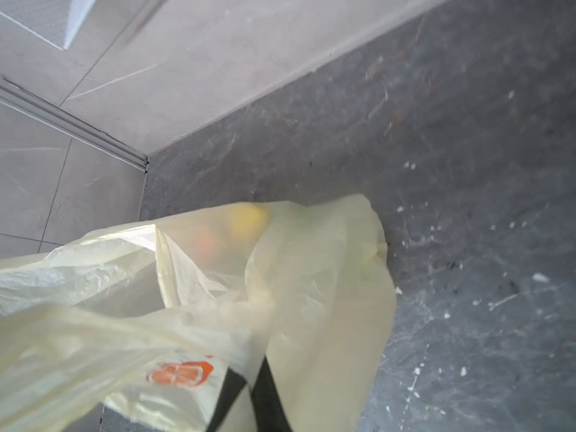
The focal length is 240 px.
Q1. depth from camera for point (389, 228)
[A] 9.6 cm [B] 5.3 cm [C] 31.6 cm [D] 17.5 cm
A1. [C] 31.6 cm

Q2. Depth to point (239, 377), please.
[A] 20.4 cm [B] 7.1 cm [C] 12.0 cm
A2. [B] 7.1 cm

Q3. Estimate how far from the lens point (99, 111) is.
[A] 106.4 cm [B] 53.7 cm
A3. [B] 53.7 cm

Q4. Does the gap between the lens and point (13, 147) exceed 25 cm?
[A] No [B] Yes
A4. [B] Yes

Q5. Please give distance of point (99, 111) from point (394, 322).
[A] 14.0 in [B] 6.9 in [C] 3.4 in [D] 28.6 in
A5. [D] 28.6 in

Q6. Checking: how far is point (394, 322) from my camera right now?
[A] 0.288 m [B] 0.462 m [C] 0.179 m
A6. [A] 0.288 m

